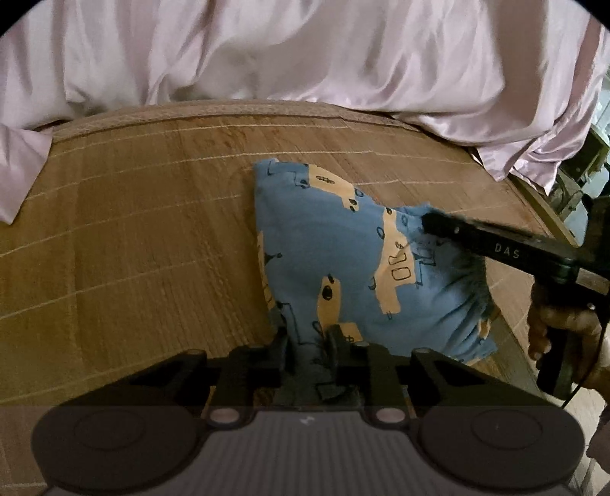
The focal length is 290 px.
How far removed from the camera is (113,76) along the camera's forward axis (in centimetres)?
23.7

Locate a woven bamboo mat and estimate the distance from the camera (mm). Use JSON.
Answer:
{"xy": [134, 237], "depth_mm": 188}

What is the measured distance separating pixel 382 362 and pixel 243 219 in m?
0.178

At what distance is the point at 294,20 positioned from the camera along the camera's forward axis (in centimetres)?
26.8

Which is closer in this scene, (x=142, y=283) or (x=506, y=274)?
(x=142, y=283)

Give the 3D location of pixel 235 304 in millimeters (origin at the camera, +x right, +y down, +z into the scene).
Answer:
(-52, 28, 188)

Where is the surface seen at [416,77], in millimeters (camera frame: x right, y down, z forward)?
(189, -337, 411)

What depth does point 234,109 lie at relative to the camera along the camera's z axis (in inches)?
13.06

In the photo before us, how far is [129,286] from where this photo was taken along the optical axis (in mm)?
166

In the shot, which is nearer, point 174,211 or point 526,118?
point 174,211

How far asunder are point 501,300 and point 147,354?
361 mm

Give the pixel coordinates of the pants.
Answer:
(328, 252)

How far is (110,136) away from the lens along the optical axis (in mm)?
235

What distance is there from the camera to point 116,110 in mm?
263

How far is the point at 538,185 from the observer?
1.870 ft

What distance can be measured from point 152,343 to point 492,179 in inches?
27.34

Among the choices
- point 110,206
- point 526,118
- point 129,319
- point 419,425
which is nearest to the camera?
point 419,425

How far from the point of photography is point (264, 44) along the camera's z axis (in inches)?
11.35

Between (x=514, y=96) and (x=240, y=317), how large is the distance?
0.633m

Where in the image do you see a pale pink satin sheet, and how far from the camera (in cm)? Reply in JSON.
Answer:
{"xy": [305, 50], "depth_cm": 32.9}
